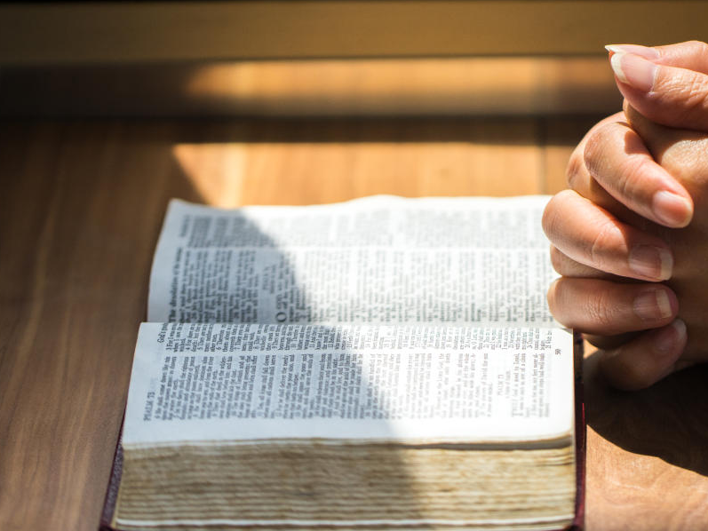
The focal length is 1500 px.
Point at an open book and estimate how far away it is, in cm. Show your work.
Pixel: (349, 378)
Edges: (127, 398), (574, 362)
Size in the image = √((574 - 127)² + (398 - 362)²) = 448 px
Physical size ≈ 14.7 cm
Depth = focal length · physical size / size in the image = 1500 · 14.7 / 448 = 49.2 cm
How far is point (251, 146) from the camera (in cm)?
61.5
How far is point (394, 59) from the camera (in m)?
0.616
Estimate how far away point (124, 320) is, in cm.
54.3
